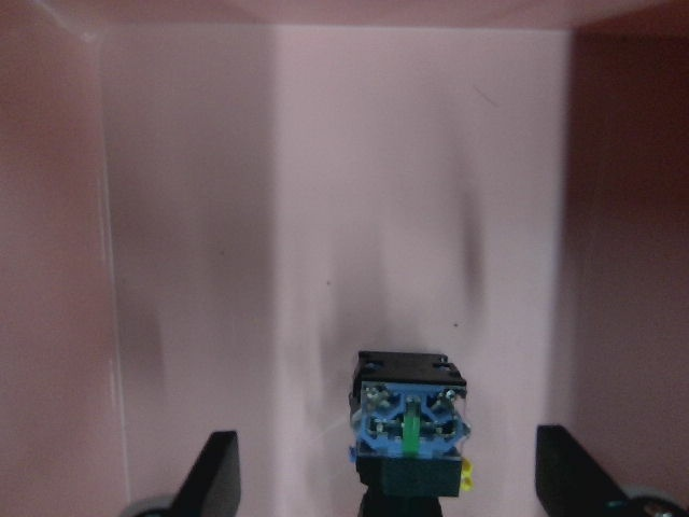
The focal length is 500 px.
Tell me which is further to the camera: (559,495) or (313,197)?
(313,197)

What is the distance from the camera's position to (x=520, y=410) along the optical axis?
18.3cm

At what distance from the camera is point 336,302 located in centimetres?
17.6

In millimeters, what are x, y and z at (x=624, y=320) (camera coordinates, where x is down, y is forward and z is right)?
(21, 177, 99)

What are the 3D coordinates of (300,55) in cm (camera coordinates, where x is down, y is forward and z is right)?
(-6.6, 16.2, -1.5)

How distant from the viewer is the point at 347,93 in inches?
6.47

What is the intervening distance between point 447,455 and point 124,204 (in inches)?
5.17

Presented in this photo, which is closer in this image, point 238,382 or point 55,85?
point 55,85

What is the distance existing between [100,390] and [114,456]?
0.026 meters

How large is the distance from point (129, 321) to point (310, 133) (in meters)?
0.090

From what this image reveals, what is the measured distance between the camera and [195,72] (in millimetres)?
161

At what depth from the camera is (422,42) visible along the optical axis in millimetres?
162

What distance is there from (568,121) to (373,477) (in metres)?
0.131

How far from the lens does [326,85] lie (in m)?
0.164

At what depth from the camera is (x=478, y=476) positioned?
0.187m

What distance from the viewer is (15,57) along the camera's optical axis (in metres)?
0.127
